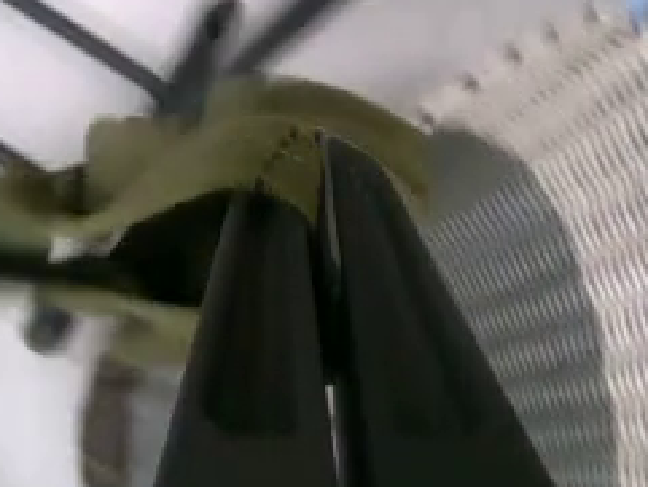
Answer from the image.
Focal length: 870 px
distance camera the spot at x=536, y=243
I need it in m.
0.721 meters or so.

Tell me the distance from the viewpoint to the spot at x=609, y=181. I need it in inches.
Approximately 25.6 inches.

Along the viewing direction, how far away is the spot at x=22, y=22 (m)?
Looks like 0.820 meters.

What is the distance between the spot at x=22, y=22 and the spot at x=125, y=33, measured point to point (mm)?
Somewhere around 104 millimeters.

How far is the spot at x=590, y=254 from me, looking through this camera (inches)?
I'd estimate 26.9 inches.

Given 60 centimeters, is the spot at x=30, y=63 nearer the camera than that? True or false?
False.

